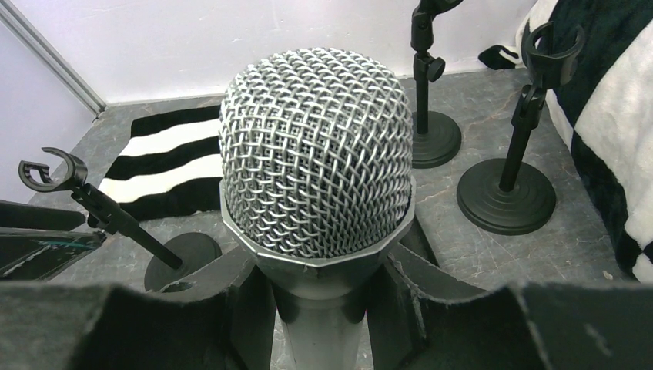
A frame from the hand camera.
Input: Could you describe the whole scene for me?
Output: A microphone with a silver mesh head is held upright between dark gripper fingers in the foreground. Behind it, three black stands with round bases and open clips stand on a grey surface. Black-and-white patterned fabric lies near the pale back wall and on the right side.
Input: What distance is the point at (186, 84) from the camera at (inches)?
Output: 30.6
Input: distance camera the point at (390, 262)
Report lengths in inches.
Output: 3.7
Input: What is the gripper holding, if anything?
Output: A silver-grey microphone.
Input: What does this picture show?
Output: It shows a gripper holding a silver mesh-headed microphone in front of several black stands and some black-and-white fabric on a grey surface.
